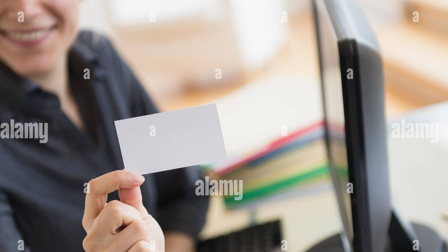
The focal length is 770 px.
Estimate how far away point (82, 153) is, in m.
1.042
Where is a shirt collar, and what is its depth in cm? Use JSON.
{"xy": [8, 81], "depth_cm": 97.2}
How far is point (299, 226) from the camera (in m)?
1.128
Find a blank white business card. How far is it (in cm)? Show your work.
Location: (171, 140)
Edges: (120, 146), (221, 133)
Span in the image = sqrt((221 - 120)**2 + (146 - 133)**2) = 102 px
Actual span ~ 9.5 cm
Distance = focal length * actual span / span in the image = 770 * 9.5 / 102 = 71.7 cm
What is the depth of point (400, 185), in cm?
113.6
